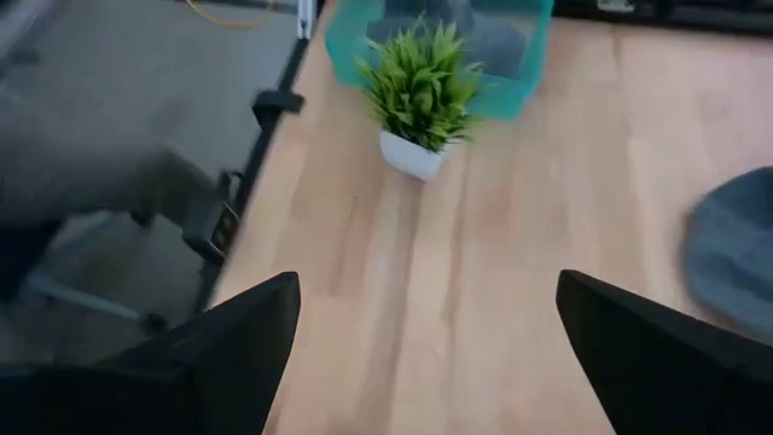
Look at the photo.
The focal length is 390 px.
How deep is the white pot @ (412, 156) relative to the fingertips, in the gripper's pointing direction?
A) 4.2 inches
B) 7.1 inches
C) 12.0 inches
Answer: C
Are you pointing at the white pot @ (412, 156) closely enough that the miss is under 0.6 inches?
A) No
B) Yes
Answer: A
